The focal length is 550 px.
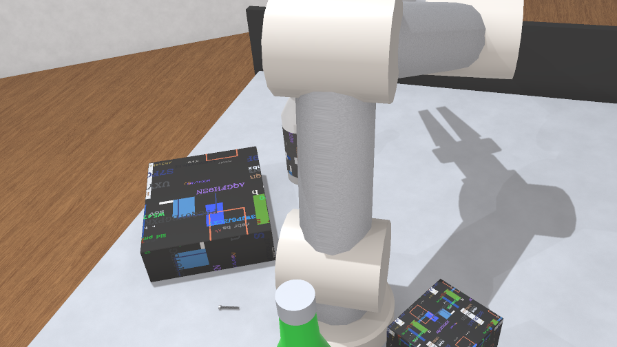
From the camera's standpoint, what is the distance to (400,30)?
51.3 centimetres

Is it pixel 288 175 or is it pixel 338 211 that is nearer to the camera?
pixel 338 211

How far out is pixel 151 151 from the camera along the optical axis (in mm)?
2461

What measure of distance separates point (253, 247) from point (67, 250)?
1491 millimetres

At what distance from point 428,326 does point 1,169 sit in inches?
95.43

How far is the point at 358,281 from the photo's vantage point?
558 millimetres

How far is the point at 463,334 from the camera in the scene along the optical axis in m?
0.494

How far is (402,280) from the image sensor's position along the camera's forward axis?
715 millimetres

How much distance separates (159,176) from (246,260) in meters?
0.200

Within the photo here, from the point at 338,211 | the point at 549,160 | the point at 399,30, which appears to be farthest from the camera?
the point at 549,160

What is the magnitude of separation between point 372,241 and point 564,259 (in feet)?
1.036

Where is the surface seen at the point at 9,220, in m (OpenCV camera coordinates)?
(-1.160, 0.183, 2.143)

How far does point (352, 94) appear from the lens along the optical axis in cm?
48.6

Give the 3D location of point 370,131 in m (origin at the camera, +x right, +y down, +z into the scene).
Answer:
(0.058, -0.040, 0.522)

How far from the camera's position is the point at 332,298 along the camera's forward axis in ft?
1.899

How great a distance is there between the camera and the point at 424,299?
1.734ft

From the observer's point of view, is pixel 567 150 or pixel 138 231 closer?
pixel 138 231
